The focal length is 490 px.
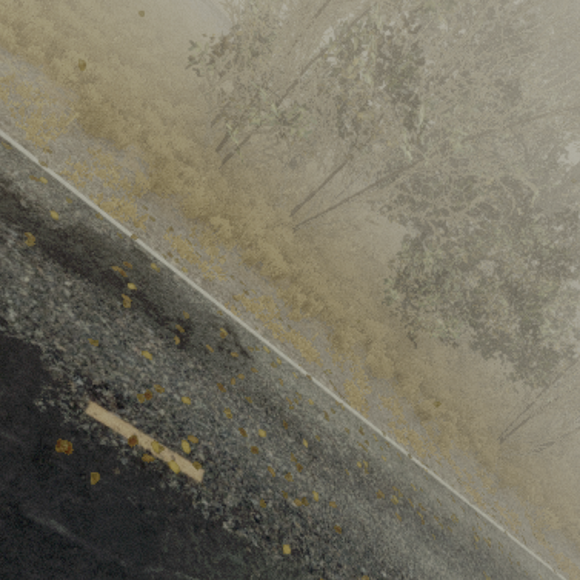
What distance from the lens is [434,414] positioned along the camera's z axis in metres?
12.6

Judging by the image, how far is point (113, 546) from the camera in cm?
407

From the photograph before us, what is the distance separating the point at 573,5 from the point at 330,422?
15.2 m

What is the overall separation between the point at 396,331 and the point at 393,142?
6143 mm

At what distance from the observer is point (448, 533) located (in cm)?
916

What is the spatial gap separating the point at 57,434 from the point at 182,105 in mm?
11321

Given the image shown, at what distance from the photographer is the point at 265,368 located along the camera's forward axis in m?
8.14

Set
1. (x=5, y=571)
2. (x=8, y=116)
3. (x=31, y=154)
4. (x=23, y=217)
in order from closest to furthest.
1. (x=5, y=571)
2. (x=23, y=217)
3. (x=31, y=154)
4. (x=8, y=116)

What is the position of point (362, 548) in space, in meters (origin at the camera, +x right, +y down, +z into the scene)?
(1.01, 3.66, 6.74)

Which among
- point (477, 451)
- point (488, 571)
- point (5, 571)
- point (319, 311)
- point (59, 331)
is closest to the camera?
point (5, 571)

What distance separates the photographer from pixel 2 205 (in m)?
5.93

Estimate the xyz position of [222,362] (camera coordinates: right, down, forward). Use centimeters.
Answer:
(-103, 110, 726)

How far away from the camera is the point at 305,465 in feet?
23.2

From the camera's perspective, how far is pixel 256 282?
35.0 feet

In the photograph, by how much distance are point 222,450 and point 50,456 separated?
7.31 feet

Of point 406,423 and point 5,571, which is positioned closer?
point 5,571

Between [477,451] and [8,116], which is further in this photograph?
[477,451]

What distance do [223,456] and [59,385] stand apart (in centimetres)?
216

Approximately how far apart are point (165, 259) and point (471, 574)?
25.7 ft

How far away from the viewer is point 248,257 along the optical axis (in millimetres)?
10756

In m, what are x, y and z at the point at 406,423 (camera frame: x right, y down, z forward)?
(2.81, 3.28, 11.88)

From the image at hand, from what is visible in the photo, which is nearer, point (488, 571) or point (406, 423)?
point (488, 571)

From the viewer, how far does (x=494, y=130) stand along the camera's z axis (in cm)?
1278
